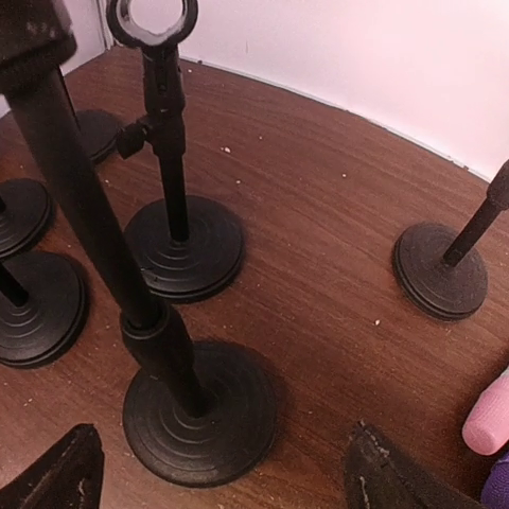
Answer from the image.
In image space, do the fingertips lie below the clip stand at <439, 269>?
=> yes
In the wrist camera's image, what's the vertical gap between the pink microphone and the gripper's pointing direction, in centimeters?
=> down by 10.4
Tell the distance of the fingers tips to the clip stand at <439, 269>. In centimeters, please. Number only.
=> 28.9
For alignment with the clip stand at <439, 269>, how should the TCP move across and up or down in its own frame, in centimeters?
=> right by 20.5, down by 4.5
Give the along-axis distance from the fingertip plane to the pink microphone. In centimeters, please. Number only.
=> 6.9
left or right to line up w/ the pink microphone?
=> right
